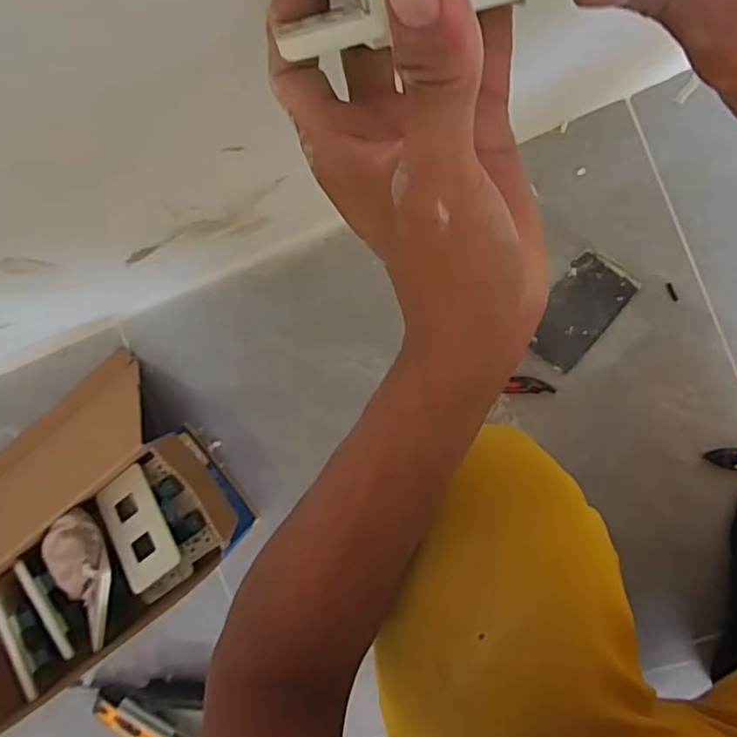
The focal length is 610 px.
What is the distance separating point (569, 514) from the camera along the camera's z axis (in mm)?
309

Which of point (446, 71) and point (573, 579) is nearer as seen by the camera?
point (446, 71)

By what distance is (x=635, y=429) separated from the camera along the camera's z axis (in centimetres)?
62.9

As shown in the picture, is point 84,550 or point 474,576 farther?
point 84,550

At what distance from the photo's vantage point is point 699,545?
0.631m

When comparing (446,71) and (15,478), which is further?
(15,478)

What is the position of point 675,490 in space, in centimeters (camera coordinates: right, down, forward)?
(31.9, 12.6, 63.0)

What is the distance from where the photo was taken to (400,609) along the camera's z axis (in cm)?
32.0

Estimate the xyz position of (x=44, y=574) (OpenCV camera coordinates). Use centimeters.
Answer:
(-35.3, 22.3, 71.9)

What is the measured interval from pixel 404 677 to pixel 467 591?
0.075 meters

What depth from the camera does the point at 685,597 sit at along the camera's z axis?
64.0 centimetres

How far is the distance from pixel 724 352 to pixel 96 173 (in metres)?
0.586

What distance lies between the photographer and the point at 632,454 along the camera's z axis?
634 millimetres

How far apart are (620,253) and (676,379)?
14.1 centimetres

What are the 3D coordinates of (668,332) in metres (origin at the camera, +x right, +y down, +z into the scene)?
(0.308, -0.038, 0.609)

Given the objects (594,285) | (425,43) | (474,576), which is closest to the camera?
(425,43)

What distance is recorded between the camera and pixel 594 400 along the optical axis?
2.071ft

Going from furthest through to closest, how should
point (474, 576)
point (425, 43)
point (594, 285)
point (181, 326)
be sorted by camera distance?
1. point (181, 326)
2. point (594, 285)
3. point (474, 576)
4. point (425, 43)

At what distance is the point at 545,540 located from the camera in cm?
30.1

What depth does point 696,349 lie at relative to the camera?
607 mm

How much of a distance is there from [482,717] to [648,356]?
416mm

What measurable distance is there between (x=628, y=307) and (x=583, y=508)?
1.181 feet

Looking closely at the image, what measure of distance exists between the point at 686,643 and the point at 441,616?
475 millimetres
